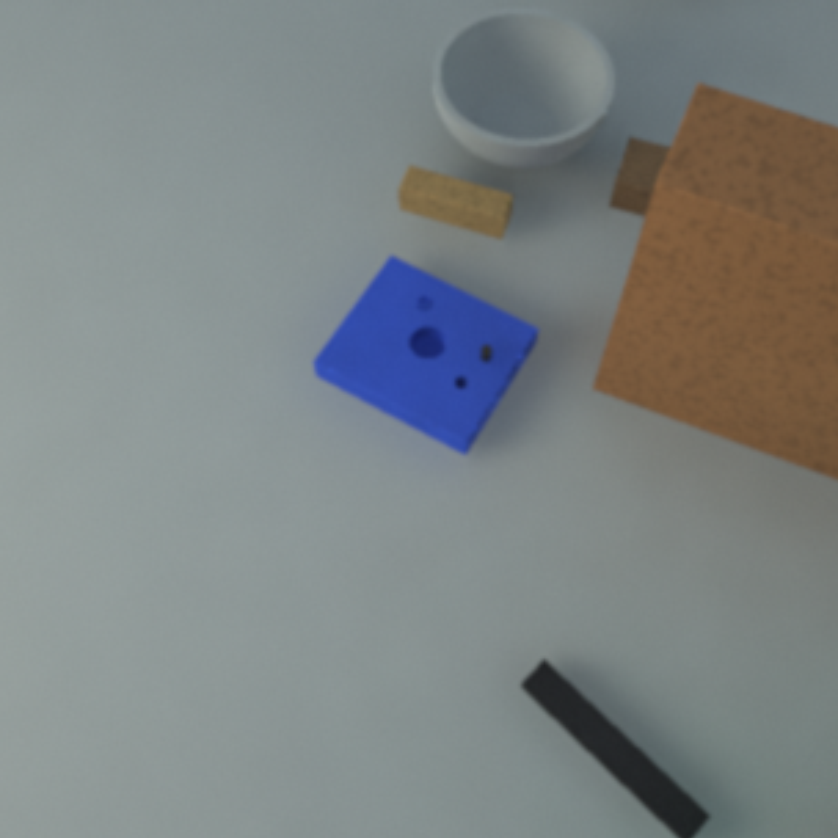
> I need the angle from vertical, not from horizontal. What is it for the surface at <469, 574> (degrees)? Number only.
90
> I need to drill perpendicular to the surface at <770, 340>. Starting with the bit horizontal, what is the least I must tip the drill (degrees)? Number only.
0
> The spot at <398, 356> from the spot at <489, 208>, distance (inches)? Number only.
4
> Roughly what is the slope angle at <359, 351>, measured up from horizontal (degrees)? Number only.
0
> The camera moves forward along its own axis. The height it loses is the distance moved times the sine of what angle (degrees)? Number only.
64
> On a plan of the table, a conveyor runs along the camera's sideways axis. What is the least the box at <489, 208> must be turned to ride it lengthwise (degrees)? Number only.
20
